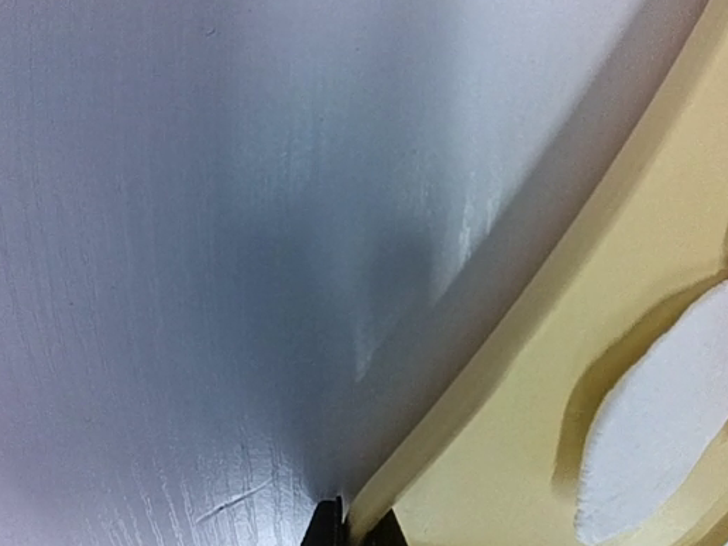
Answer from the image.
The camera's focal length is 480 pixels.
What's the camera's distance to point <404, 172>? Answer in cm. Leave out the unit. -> 7.2
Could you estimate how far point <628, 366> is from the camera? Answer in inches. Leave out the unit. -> 3.9
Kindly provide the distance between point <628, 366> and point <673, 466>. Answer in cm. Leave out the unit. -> 5.9
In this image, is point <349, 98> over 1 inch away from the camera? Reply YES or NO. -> YES
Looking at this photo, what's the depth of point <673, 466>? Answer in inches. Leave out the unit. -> 4.8
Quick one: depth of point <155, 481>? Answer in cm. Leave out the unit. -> 8.6
